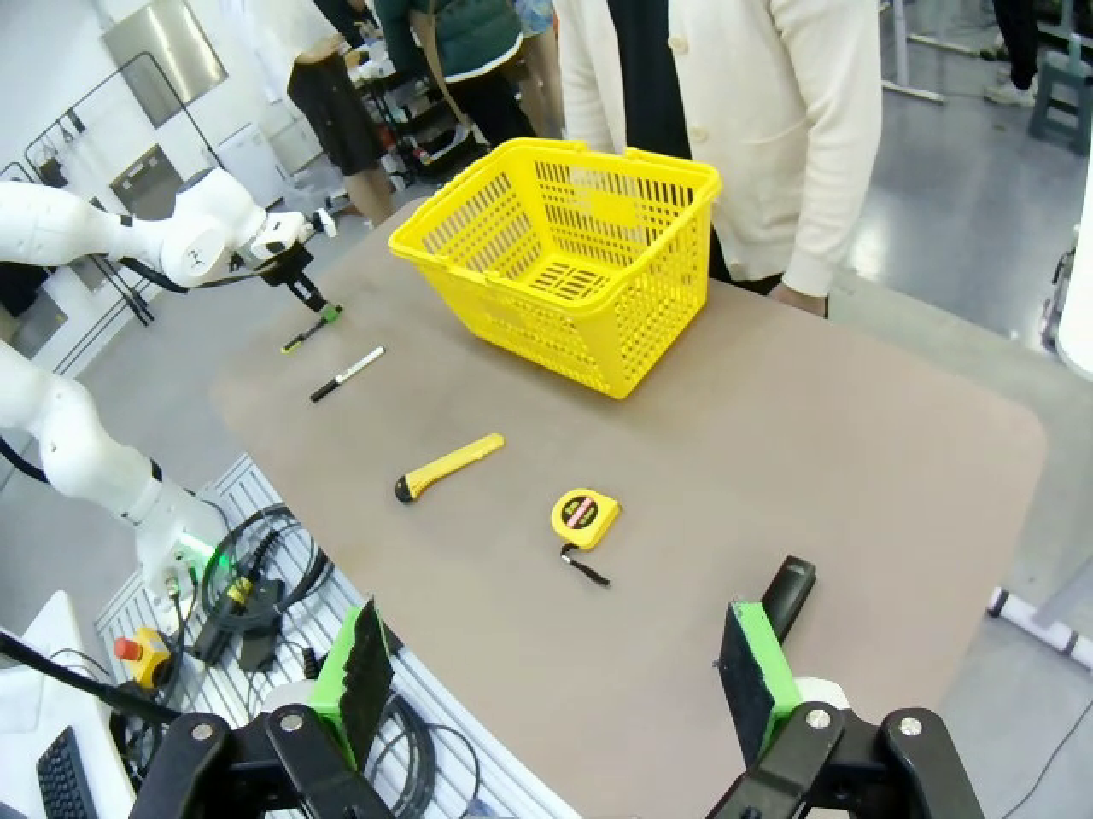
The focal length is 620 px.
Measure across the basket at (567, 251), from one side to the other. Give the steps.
Actual size ≈ 27.5 cm
Opposite edges: (511, 349), (601, 154)
Apparent size = sqrt((601 - 511)^2 + (349 - 154)^2) = 215 px
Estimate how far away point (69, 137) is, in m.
2.882
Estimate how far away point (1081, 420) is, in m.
1.337
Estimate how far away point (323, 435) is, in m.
0.855
